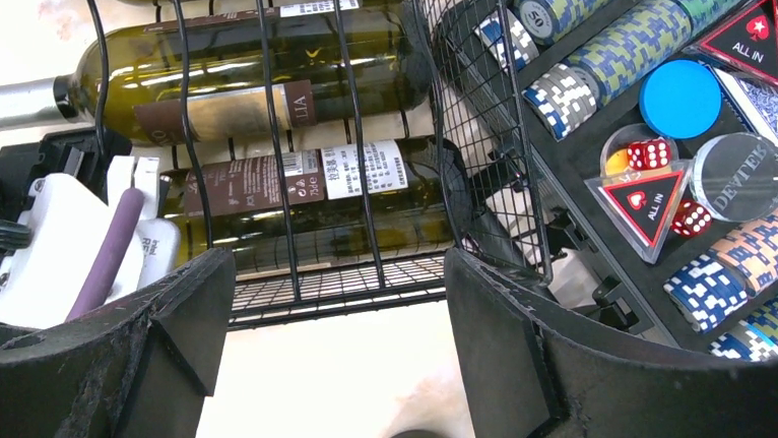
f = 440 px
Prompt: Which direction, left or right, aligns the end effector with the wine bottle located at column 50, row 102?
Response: left

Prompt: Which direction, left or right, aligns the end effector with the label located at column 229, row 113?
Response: left

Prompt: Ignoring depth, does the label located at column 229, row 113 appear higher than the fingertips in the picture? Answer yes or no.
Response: yes

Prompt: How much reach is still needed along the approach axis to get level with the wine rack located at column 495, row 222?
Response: 10.7cm

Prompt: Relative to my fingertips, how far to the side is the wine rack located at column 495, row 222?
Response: right 10.9cm

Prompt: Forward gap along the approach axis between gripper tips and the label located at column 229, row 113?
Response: 12.1cm

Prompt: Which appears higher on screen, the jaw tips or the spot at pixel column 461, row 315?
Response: the jaw tips

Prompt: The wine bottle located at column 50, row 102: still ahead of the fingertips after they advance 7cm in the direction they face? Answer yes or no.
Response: yes

